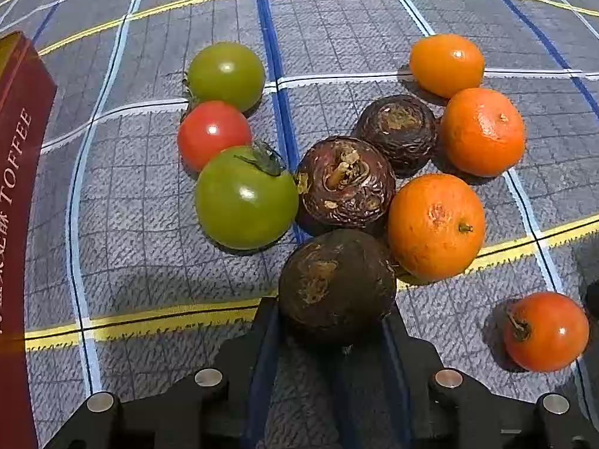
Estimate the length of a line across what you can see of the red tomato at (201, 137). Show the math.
Real size ~ 3.0 cm
Endpoints: (178, 151), (242, 113)
Apparent size = sqrt((242 - 178)**2 + (151 - 113)**2) = 74 px
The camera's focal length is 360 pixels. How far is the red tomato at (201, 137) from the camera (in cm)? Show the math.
Depth = focal length * real size / apparent size = 360 * 3.0 / 74 = 14.6 cm
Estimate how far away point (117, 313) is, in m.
0.123
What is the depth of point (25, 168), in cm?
14.2
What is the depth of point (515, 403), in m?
0.068
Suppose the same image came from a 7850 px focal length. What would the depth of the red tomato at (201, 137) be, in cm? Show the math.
Depth = focal length * real size / apparent size = 7850 * 3.0 / 74 = 318.2 cm
